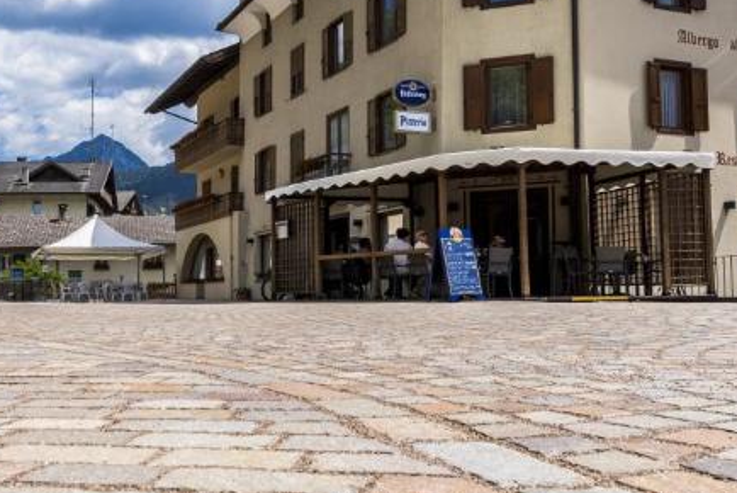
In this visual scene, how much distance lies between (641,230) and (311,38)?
11.6 m

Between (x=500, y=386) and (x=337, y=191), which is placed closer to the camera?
(x=500, y=386)

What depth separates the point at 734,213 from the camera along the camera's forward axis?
21.4m

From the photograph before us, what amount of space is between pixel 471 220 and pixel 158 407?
17.8 metres

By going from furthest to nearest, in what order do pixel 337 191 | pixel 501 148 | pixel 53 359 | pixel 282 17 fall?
1. pixel 282 17
2. pixel 337 191
3. pixel 501 148
4. pixel 53 359

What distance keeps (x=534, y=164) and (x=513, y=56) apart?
3038mm

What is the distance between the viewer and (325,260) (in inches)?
885

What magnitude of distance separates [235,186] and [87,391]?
95.2 feet

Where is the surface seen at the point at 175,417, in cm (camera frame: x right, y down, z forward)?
(-75, 65, 379)

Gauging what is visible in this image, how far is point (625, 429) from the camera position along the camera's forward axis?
3587 millimetres

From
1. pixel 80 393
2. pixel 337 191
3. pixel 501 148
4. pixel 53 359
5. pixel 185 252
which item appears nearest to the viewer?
pixel 80 393

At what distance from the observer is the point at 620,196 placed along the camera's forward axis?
20573 millimetres

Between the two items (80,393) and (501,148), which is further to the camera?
(501,148)

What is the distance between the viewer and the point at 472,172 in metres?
20.1

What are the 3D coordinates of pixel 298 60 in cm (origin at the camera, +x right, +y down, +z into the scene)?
(-206, -543, 2815)

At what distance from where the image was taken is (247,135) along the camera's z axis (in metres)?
31.9

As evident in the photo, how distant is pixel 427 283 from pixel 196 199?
19430 millimetres

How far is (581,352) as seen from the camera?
6886mm

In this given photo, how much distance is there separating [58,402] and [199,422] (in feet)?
3.14

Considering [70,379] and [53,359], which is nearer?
[70,379]

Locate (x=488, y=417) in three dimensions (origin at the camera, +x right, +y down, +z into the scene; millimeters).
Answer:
(434, 627, 3833)

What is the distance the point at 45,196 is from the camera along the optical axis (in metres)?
75.5

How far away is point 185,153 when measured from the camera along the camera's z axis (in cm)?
3758
